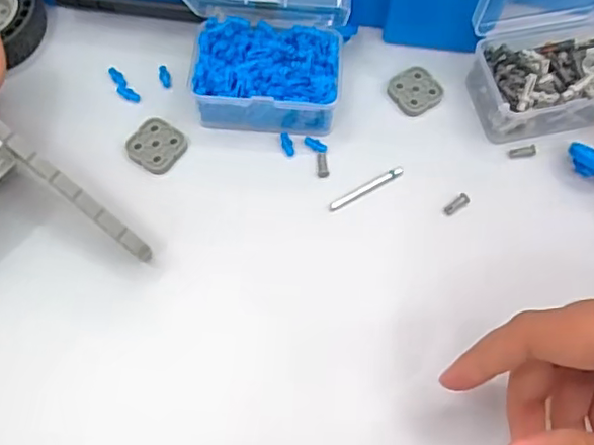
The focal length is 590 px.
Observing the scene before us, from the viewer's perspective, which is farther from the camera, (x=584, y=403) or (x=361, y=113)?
(x=361, y=113)

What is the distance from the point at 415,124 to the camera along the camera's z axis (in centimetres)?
31.1

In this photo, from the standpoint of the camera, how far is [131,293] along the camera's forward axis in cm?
27.8

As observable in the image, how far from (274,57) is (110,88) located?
0.09m

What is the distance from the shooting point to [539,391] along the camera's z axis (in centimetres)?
21.9

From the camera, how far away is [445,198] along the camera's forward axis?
295mm

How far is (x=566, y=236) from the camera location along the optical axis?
292mm

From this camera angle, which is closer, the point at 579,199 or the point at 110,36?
the point at 579,199

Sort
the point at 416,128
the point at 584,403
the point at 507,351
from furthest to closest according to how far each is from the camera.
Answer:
the point at 416,128
the point at 584,403
the point at 507,351

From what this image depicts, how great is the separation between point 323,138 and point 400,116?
43 mm

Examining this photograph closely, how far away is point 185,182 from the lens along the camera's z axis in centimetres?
29.7

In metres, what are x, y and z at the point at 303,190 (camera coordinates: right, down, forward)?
(0.003, -0.016, 0.297)

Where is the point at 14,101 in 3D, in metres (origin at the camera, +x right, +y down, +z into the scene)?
(-0.144, -0.062, 0.307)

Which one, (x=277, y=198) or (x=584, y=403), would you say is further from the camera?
(x=277, y=198)

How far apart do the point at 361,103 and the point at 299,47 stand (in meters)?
0.04

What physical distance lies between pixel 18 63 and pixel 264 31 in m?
0.13

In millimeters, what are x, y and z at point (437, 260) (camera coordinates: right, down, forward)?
(68, 18, 286)

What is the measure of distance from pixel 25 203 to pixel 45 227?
0.01m

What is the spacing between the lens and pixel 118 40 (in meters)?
0.33

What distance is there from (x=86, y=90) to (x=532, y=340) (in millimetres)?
249

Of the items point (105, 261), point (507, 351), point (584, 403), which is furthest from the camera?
point (105, 261)

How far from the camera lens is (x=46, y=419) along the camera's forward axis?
259mm

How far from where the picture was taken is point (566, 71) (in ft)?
0.99
